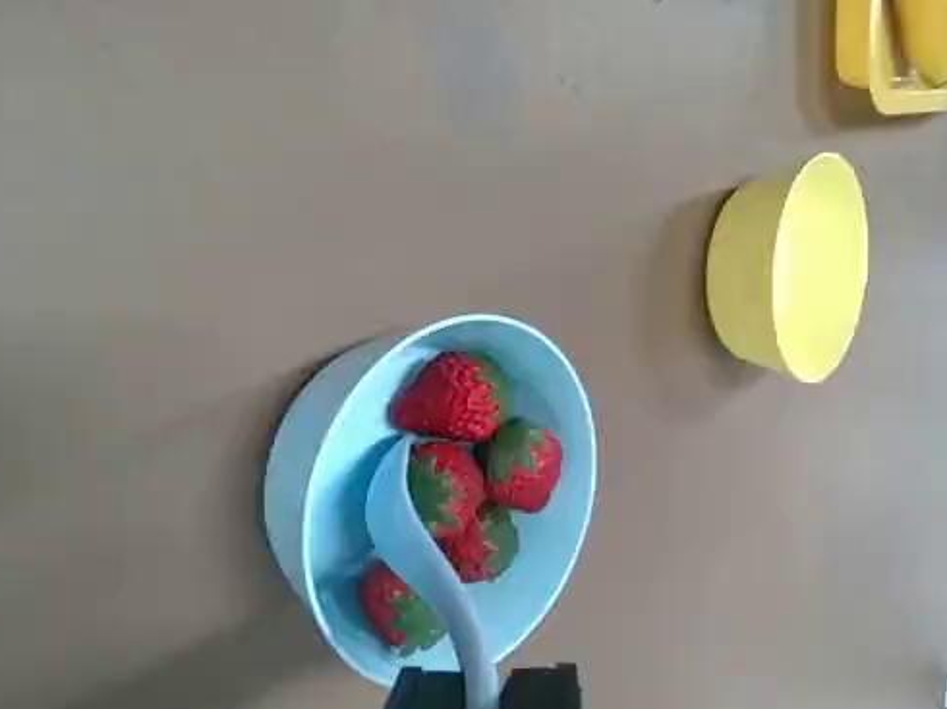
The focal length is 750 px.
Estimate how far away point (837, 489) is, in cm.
58.5
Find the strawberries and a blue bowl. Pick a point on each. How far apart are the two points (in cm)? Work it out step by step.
Strawberries: at (455, 397), depth ≈ 24.0 cm
Blue bowl: at (308, 503), depth ≈ 19.2 cm
Gap in the image plane ≈ 4.6 cm
Depth gap = 24.0 - 19.2 = 4.8 cm
Straight-line distance = √(gap in the image plane² + depth gap²) = √(4.6² + 4.8²) = 6.6 cm
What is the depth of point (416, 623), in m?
0.241
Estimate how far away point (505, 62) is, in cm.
27.6
